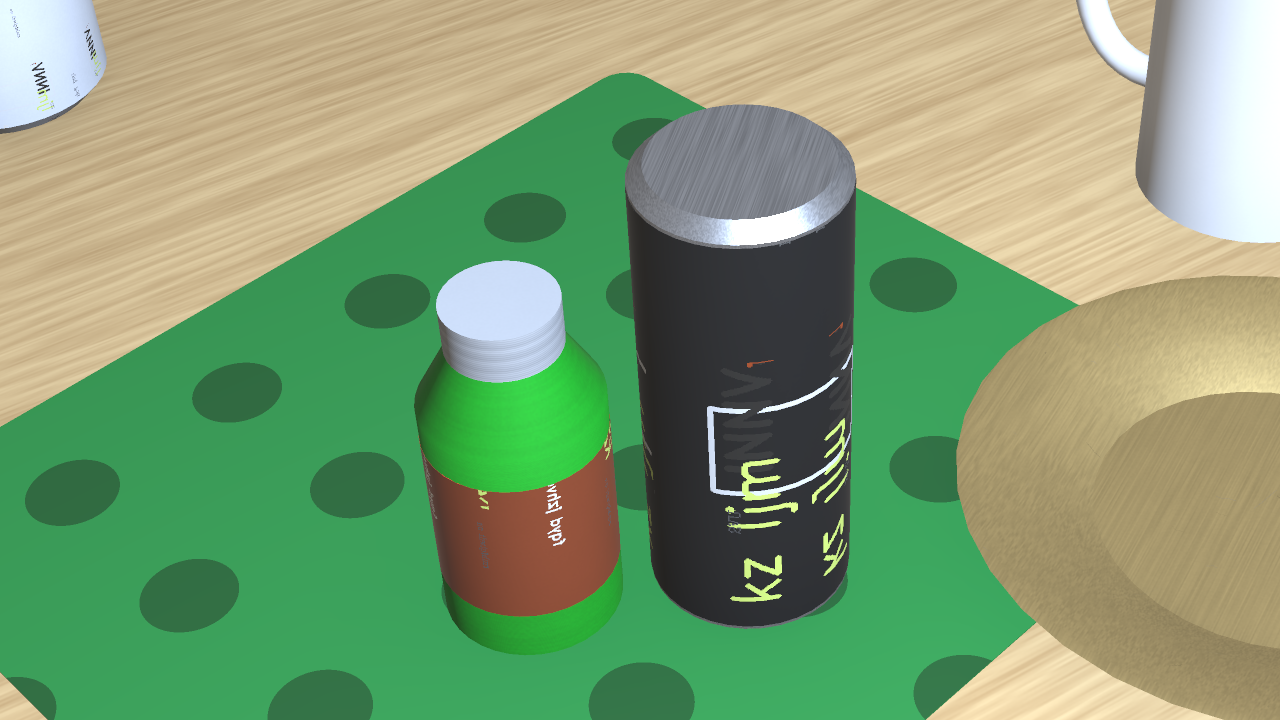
The z-distance from the camera to the bottle at column 519, row 465 is 506 millimeters.
The distance between the lens and the can at column 745, row 359 is 488 millimeters.
Between pixel column 874, row 544 and the bottle at column 519, row 465, the distance is 118 millimeters.
The distance separating the can at column 745, row 359 and pixel column 325, row 558 is roughly 155 millimeters.
Between pixel column 444, row 358 and pixel column 220, row 491, the nearer to the camera turns out to be pixel column 444, row 358.
The distance from the camera to pixel column 874, row 544 is 575 millimeters.
The distance between the lens and pixel column 325, row 558 is 581 millimeters.
